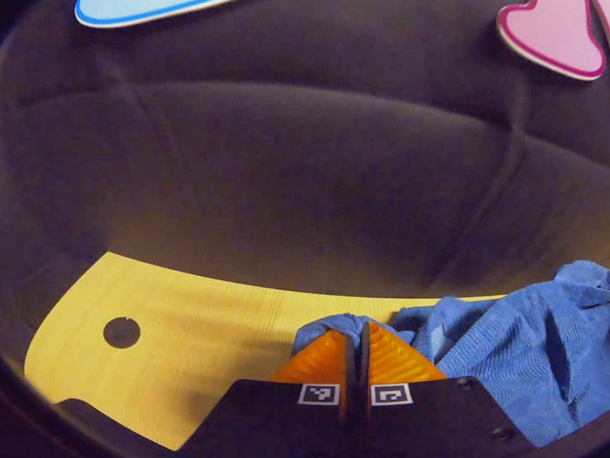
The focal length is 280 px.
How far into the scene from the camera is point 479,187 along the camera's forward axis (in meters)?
0.177

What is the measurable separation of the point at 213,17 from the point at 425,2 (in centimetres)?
13.0

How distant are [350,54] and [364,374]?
182 millimetres

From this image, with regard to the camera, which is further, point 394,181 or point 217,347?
point 217,347

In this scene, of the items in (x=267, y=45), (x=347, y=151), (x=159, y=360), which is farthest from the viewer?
(x=159, y=360)

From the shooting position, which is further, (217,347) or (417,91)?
(217,347)

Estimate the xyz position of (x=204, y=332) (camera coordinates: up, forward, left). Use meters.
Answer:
(-0.148, 0.304, 0.132)

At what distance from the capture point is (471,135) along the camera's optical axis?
148 millimetres

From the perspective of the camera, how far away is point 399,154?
6.83 inches

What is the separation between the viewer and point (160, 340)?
0.288 m

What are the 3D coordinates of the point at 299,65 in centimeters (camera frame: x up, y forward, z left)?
(11.2, 13.8, 0.8)

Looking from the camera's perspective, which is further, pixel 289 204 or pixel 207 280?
pixel 207 280

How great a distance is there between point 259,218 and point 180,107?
131mm

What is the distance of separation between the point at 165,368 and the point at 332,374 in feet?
0.974

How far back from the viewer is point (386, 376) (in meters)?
0.083

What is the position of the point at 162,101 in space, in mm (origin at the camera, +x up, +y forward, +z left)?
(108, 171, 120)

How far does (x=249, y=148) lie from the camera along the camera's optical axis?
19.2 centimetres

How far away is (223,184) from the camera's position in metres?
0.223

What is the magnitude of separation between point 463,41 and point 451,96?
44 millimetres

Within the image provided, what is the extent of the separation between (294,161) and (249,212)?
0.253 ft

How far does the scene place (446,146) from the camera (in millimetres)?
160

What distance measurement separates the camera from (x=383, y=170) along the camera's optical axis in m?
0.187

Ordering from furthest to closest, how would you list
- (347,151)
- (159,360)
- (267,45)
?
1. (159,360)
2. (347,151)
3. (267,45)
